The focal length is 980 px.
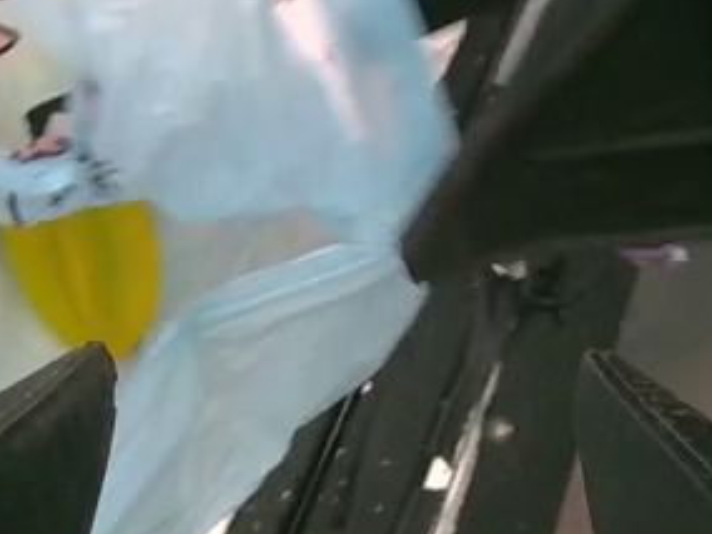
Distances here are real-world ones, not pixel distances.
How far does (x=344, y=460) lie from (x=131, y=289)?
5.16 inches

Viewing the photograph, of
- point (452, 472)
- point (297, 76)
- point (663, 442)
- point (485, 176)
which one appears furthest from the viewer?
point (452, 472)

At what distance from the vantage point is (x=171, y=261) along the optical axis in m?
0.45

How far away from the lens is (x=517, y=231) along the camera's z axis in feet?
0.64

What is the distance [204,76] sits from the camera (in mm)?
264

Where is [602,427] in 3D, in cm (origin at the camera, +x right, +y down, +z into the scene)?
(3.4, 2.2, 13.3)

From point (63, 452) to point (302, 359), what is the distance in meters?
0.17

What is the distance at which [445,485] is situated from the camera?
477 mm

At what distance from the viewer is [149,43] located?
0.26 meters

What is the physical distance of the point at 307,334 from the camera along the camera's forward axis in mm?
298

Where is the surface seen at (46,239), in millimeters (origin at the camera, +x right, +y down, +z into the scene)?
(-127, -11, 405)

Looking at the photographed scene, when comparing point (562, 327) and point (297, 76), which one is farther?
point (562, 327)

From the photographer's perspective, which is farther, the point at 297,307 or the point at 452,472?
the point at 452,472

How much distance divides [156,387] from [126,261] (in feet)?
0.45

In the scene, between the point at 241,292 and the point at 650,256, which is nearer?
the point at 241,292

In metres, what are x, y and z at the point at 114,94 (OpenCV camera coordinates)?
(-0.066, -0.047, 0.268)

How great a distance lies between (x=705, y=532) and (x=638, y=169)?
0.11m

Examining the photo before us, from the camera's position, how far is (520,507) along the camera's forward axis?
0.49 m

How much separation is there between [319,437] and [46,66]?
0.690ft

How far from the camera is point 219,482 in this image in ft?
0.99

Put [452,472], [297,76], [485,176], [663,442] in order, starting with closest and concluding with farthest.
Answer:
[663,442] → [485,176] → [297,76] → [452,472]

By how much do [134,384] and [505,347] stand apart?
0.28m

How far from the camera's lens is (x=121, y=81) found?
266 millimetres
